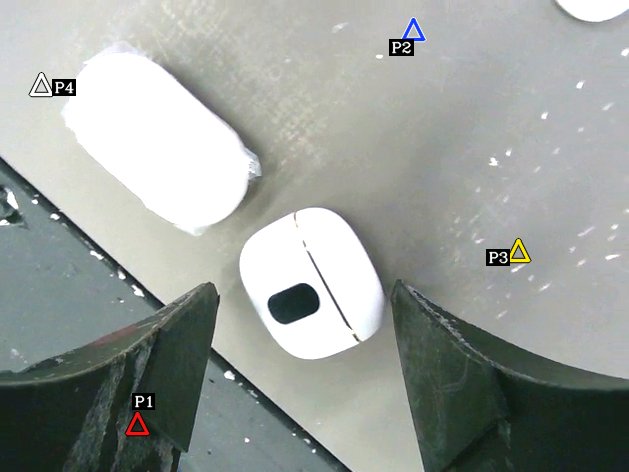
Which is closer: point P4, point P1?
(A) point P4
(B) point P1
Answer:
B
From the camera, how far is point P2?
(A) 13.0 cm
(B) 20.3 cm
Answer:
A
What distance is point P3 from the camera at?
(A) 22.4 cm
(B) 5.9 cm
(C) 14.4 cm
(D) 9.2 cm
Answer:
C
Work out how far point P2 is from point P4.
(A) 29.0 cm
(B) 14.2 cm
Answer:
B
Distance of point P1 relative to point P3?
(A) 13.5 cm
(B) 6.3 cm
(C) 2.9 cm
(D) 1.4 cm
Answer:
A
